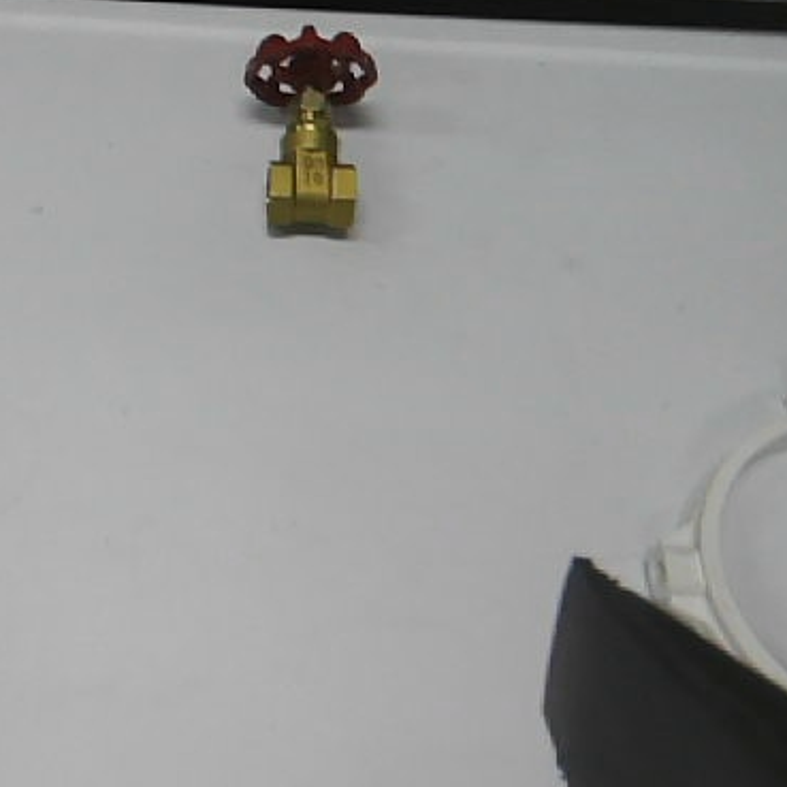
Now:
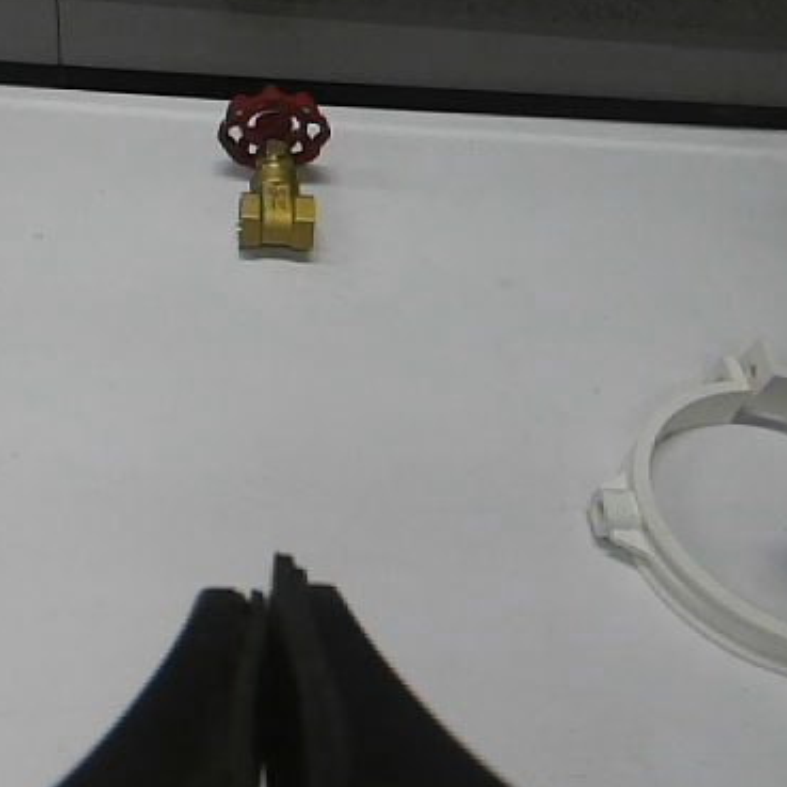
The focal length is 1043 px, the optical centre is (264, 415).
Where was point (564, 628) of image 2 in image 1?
hidden
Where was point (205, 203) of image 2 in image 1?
[230, 158]
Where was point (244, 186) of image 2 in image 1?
[274, 143]
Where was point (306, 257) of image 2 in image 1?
[345, 233]
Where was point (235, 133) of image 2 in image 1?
[265, 72]
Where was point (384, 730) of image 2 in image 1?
on the gripper
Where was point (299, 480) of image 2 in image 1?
[330, 530]
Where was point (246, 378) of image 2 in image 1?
[273, 397]
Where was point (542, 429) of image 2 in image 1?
[603, 460]
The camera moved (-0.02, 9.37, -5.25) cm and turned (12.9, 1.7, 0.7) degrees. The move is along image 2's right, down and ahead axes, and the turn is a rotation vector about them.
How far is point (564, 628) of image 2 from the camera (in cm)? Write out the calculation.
Match in image 1: hidden, so can't triangulate
Depth by eye ≈ 36.3 cm
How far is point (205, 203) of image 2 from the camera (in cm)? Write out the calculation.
Match in image 1: (230, 158)
Lens distortion: small
With the camera's turn undone = (230, 158) rotated by (-12.9, -1.7, -0.7) degrees = (199, 398)
Disparity in y = 398 − 203 = 195 px
Pixels from centre = 398 − 415 = -17 px
Depth = (focal length × move down − pixels from centre × move ahead) ÷ disparity = (1043 × 9.37 − (-17) × (-5.25)) ÷ 195 = (9772.91 − 89.25) ÷ 195 = 9683.66 ÷ 195 = 49.7 cm
